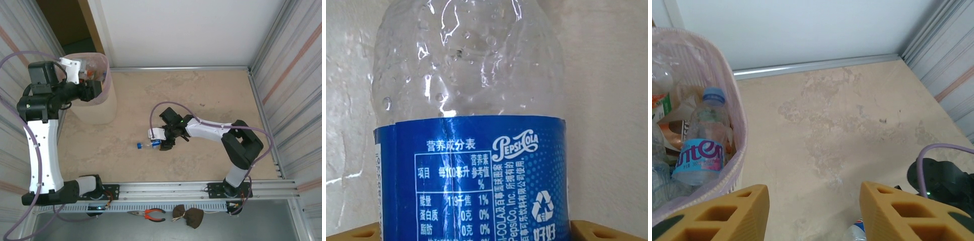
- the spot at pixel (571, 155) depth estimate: 6 inches.
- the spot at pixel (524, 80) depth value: 3 inches.
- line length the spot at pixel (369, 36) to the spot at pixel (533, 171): 4 inches.
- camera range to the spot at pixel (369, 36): 5 inches.
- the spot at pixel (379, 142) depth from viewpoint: 3 inches.
